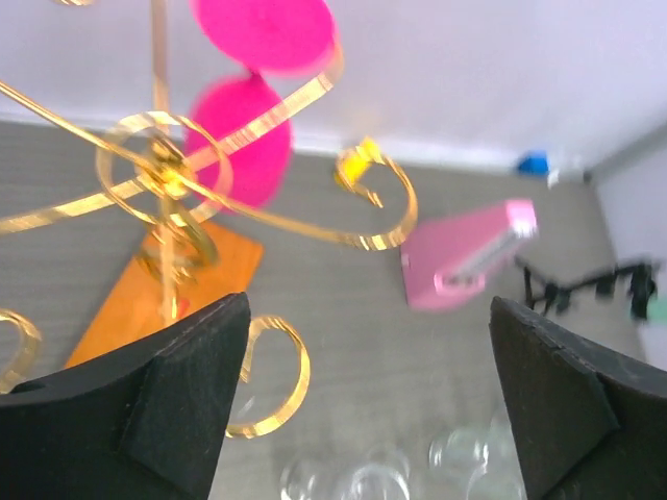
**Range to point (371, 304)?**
about 0.590m

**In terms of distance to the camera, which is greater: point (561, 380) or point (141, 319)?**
point (141, 319)

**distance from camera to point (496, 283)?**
about 0.668m

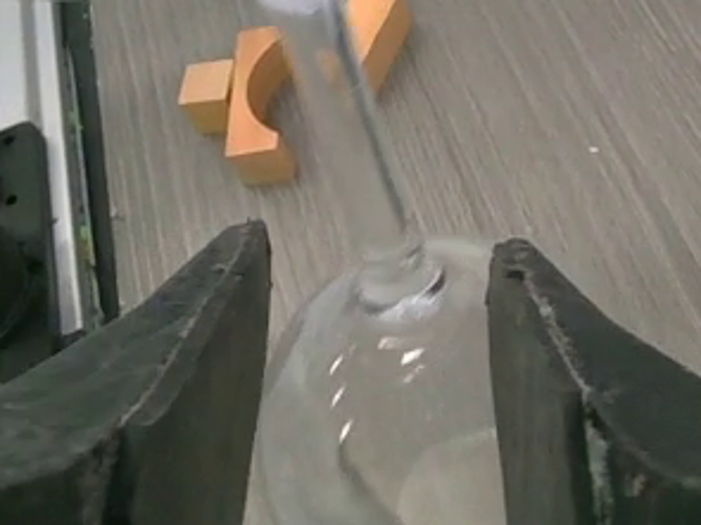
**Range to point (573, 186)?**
about 0.421m

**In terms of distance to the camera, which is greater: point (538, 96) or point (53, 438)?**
point (538, 96)

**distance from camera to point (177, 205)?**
about 0.483m

